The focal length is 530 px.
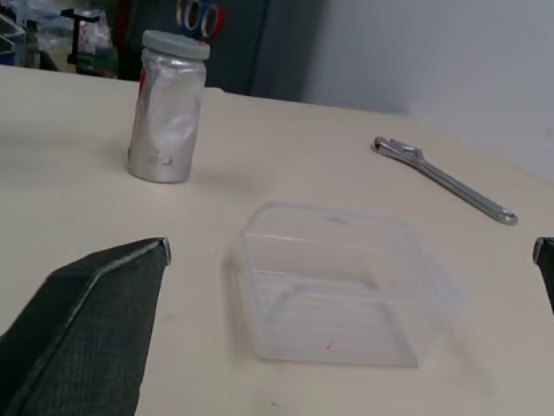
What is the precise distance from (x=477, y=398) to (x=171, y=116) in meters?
0.281

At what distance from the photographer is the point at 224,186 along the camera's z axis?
44.1 centimetres

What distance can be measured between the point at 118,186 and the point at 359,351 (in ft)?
0.737

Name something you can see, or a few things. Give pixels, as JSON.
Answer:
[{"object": "box", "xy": [341, 286]}]

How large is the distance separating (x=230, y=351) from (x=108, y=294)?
0.619ft

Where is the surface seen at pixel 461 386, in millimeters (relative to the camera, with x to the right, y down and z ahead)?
(94, 91, 261)

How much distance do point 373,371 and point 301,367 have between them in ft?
0.123

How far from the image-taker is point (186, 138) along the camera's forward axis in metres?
0.415

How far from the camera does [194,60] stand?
39.4 cm

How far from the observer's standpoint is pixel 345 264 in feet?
1.138

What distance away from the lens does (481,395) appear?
25.6cm

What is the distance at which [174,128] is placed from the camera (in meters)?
0.407

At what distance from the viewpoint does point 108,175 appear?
41.5 centimetres

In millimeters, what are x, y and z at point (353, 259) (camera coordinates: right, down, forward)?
(51, 34, 353)

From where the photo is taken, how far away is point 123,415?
0.080 metres
